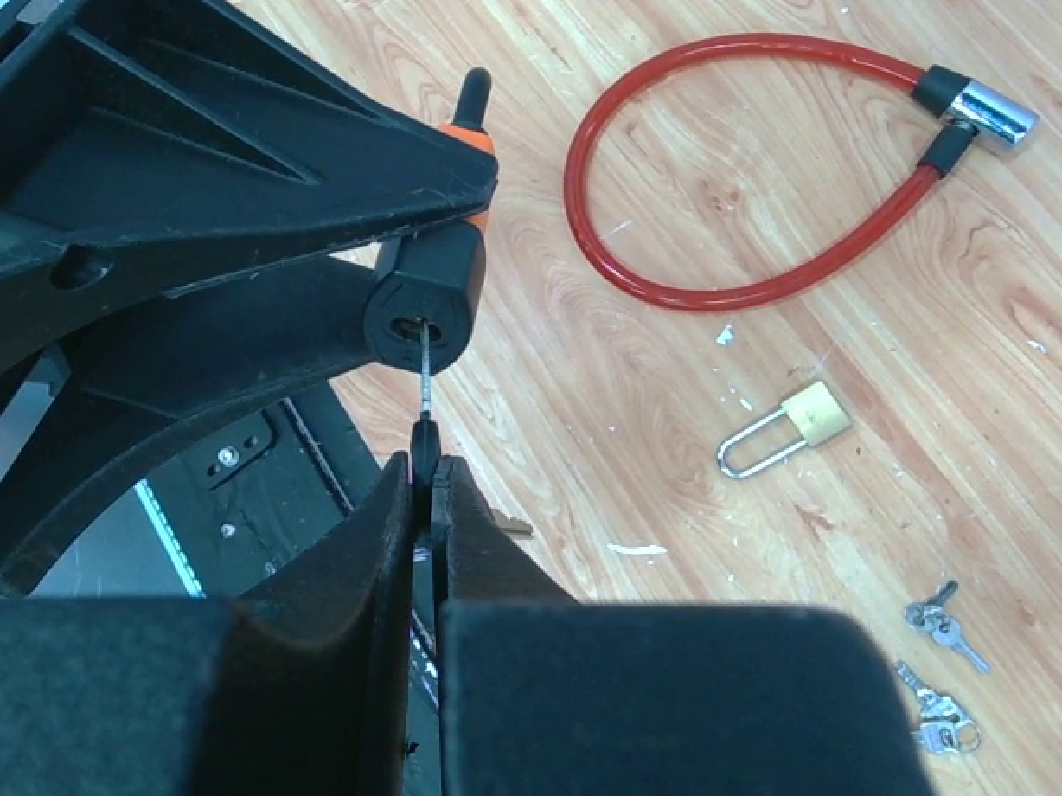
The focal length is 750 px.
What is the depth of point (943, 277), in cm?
41.2
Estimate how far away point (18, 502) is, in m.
0.152
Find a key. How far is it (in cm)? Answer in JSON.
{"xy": [950, 630], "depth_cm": 39.3}
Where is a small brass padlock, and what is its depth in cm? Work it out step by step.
Location: (812, 407)
Opposite edges: (717, 463), (838, 402)
Size in the image = sqrt((838 - 717)**2 + (463 - 402)**2) = 136 px
True size ~ 7.3 cm
Distance from the camera = focal length * true size / size in the image = 750 * 7.3 / 136 = 40.3 cm
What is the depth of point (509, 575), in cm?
8.7
